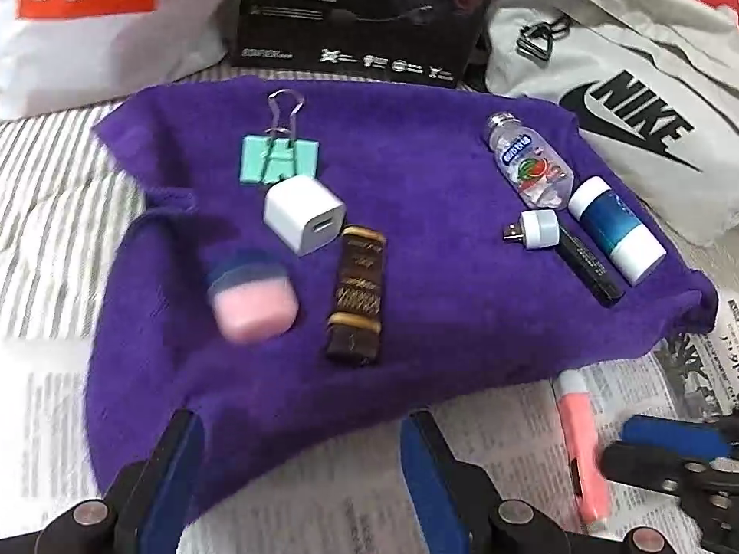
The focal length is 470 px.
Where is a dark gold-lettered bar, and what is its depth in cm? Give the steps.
Location: (357, 296)
Endpoints: (333, 294), (382, 297)
Apparent span = sqrt((382 - 333)^2 + (297 - 294)^2) = 49 px
True span: about 2.3 cm
Distance = focal length * true span / apparent span = 470 * 2.3 / 49 = 22.1 cm
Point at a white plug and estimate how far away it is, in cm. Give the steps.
Location: (305, 214)
Endpoints: (275, 185), (332, 242)
Apparent span = sqrt((332 - 275)^2 + (242 - 185)^2) = 81 px
True span: about 4.0 cm
Distance = focal length * true span / apparent span = 470 * 4.0 / 81 = 23.2 cm
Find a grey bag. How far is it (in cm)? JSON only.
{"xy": [662, 123], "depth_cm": 29.3}
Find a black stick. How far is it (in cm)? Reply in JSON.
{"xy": [586, 264], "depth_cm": 25.6}
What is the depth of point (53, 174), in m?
0.25
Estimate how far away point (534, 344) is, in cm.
18.5
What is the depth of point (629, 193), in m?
0.28
